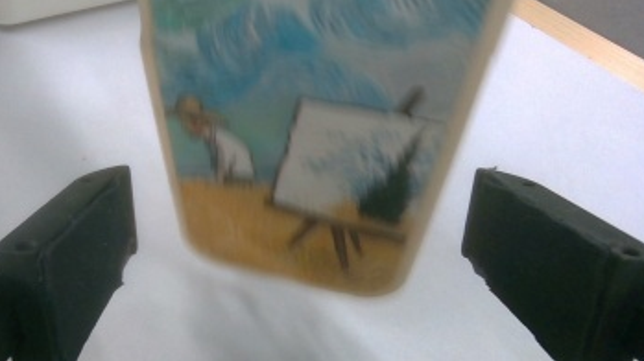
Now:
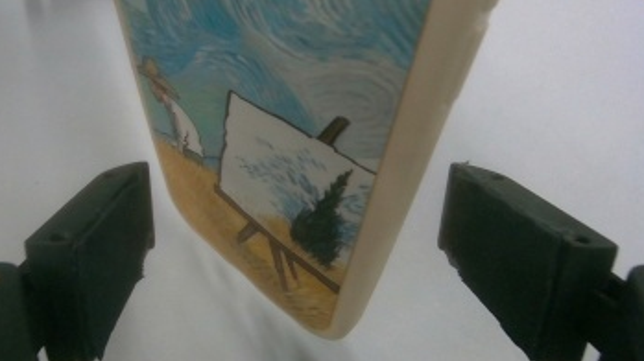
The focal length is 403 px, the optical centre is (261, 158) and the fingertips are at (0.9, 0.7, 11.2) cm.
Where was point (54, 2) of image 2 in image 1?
out of view
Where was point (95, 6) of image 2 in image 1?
[10, 43]
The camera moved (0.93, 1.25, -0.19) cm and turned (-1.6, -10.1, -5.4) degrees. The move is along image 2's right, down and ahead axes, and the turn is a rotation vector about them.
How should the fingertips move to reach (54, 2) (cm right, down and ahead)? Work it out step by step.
In image 1: out of view, so can't triangulate
Depth ≈ 27.9 cm
Right of the camera ≈ -14.5 cm
Down from the camera ≈ -10.9 cm
Offset = (right, down, depth) − fingertips = (-14.5, -10.9, 27.9) − (0.9, 0.7, 11.2) = (-15.4, -11.6, 16.7) cm
If I closed now, would that point be between the fingertips? no
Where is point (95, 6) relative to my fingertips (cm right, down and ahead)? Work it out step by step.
In image 1: (10, 43)
Lens distortion: small
Without the rotation = (10, 43) rotated by (1.6, 10.1, 5.4) degrees = (109, 23)
Parallax in y = 23 − 6 = 17 px
Pixels from centre = 23 − 158 = -135 px
Depth = (focal length × move down − pixels from centre × move ahead) ÷ parallax = (403 × 1.25 − (-135) × (-0.19)) ÷ 17 = (503.75 − 25.65) ÷ 17 = 478.1 ÷ 17 = 28.1 cm
Right of the camera ≈ -11.7 cm
Down from the camera ≈ -10.7 cm
Offset = (right, down, depth) − fingertips = (-11.7, -10.7, 28.1) − (0.9, 0.7, 11.2) = (-12.6, -11.4, 16.9) cm
If I closed now, would that point be between the fingertips? no
